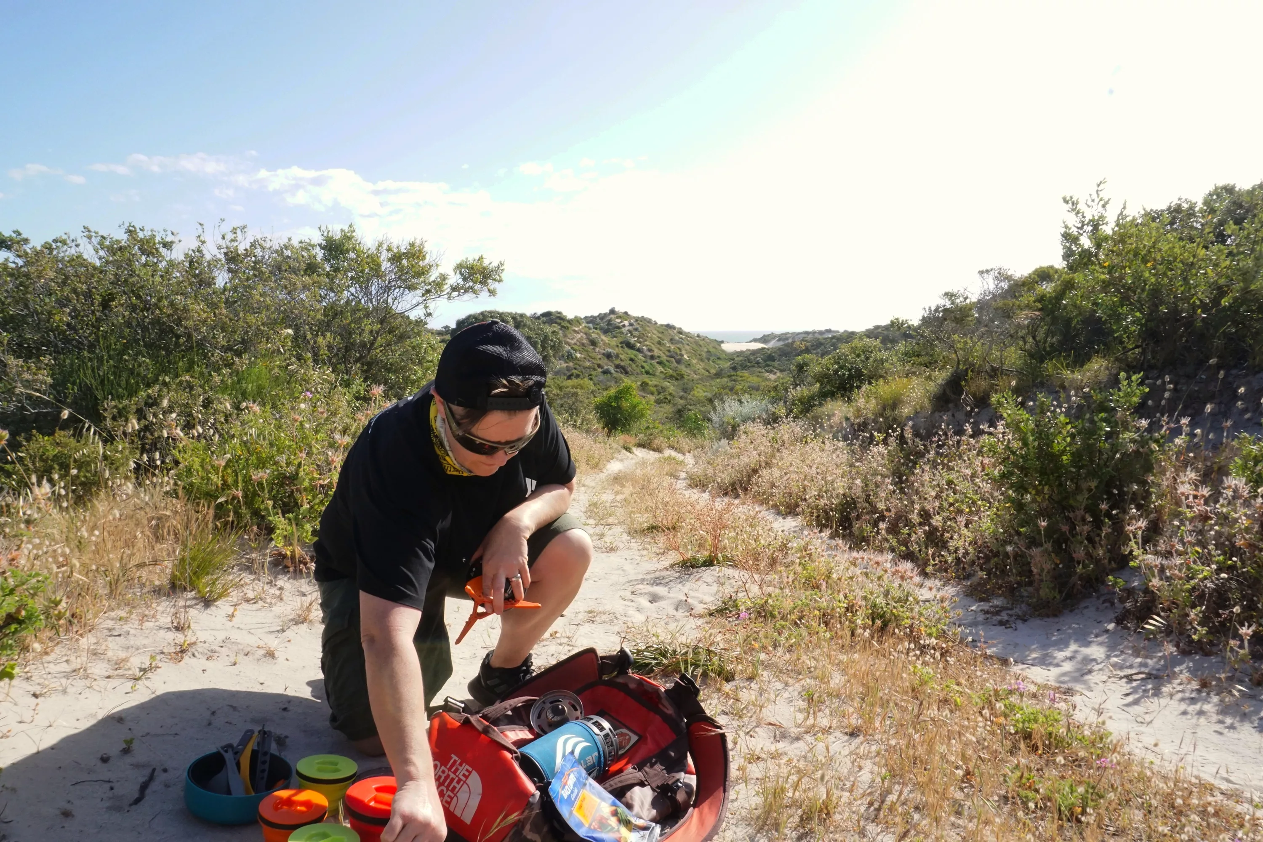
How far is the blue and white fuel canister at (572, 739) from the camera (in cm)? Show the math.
Opposite edges: (529, 777), (614, 732)
True size ≈ 29.4 cm
Size in pixels = √((614 - 529)² + (777 - 732)²) = 96 px
Focal length ≈ 680 px
Depth = focal length × true size / size in pixels = 680 × 29.4 / 96 = 208.2 cm
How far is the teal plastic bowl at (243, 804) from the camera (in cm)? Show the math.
Opposite edges: (184, 787), (287, 787)
True size ≈ 30.3 cm
Size in pixels = 287 - 184 = 103 px
Depth = focal length × true size / size in pixels = 680 × 30.3 / 103 = 200.0 cm
